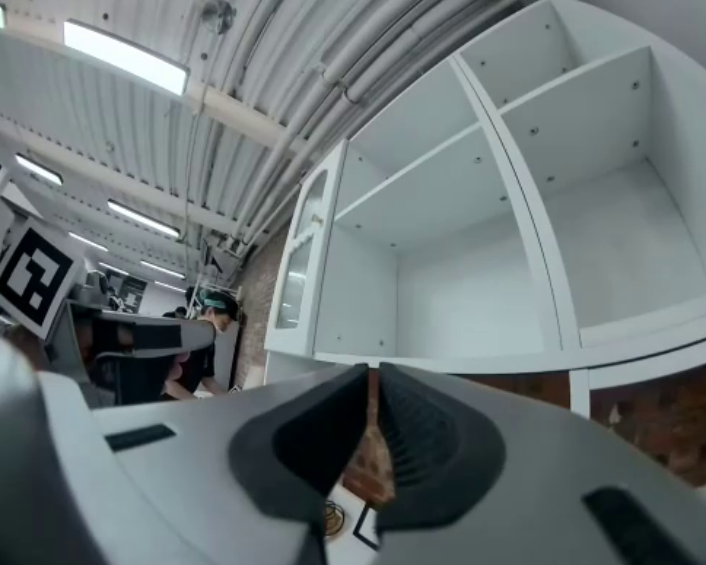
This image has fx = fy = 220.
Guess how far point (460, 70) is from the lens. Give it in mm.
298 millimetres
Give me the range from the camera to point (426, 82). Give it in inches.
16.1 inches
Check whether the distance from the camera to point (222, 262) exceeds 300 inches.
no
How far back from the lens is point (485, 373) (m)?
0.182 metres
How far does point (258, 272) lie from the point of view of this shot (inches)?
106.5 inches
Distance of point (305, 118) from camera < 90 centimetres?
no
